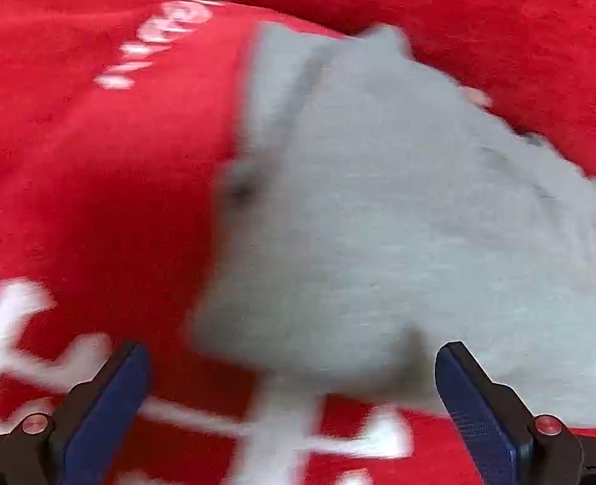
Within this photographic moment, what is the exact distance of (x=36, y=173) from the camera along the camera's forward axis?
0.452ft

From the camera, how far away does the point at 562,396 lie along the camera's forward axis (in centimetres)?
15.0

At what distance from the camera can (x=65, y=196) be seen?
138mm

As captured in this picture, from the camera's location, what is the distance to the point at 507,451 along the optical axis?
67 millimetres

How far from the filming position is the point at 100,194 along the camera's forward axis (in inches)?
5.69

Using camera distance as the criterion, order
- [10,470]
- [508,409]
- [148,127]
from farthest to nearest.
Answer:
1. [148,127]
2. [508,409]
3. [10,470]

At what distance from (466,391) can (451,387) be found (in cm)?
1.0

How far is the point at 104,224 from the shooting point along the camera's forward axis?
14.1 cm

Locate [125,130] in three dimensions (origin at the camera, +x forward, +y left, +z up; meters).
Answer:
(0.161, 0.081, 0.052)

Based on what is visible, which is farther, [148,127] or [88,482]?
[148,127]

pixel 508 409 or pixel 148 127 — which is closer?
pixel 508 409

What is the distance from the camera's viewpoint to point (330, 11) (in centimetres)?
25.6

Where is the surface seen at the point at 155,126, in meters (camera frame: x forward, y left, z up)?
(0.168, 0.068, 0.055)

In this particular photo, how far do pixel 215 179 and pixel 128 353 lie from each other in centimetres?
8.9

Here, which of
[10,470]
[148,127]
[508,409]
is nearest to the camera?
[10,470]

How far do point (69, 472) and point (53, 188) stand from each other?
0.12 metres

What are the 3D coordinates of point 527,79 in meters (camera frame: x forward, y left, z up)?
(0.262, -0.196, 0.139)

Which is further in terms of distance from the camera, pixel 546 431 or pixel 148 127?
pixel 148 127

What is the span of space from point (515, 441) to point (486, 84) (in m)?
0.30

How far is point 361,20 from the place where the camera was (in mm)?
256

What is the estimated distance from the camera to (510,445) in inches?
2.66

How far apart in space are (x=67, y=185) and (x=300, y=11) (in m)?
0.22

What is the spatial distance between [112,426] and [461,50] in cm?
32.3
